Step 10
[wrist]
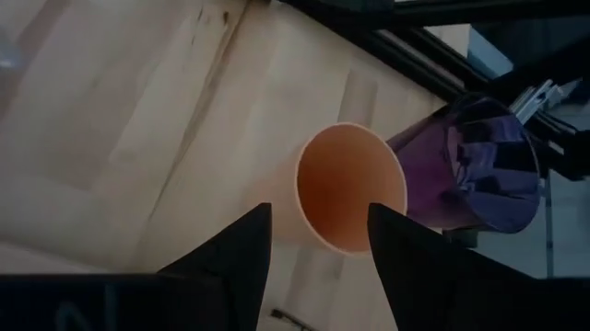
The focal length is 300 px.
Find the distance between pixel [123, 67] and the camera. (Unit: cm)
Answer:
24.9 centimeters.
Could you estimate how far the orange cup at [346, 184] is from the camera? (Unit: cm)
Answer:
21.6 centimeters.
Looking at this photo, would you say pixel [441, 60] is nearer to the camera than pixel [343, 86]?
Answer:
No.
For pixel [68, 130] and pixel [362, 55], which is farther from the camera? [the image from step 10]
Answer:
Pixel [362, 55].
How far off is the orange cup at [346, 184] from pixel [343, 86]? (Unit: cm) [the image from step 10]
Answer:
17.0 centimeters.
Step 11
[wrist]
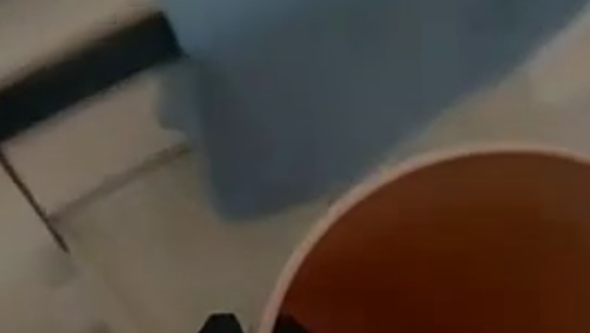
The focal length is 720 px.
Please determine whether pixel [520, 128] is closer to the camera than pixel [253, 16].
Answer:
No.
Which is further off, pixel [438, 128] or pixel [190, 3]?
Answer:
Pixel [438, 128].
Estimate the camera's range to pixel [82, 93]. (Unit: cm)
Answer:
12.8 centimeters.
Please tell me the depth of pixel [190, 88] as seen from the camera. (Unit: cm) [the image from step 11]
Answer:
14.6 centimeters.
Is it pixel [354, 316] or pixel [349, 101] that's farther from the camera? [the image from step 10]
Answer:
Pixel [349, 101].
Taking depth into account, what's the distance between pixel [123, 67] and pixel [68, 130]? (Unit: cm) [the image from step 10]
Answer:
6.7 centimeters.
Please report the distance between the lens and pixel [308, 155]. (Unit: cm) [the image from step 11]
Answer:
18.1 centimeters.
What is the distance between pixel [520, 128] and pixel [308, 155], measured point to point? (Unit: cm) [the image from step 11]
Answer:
15.4 centimeters.
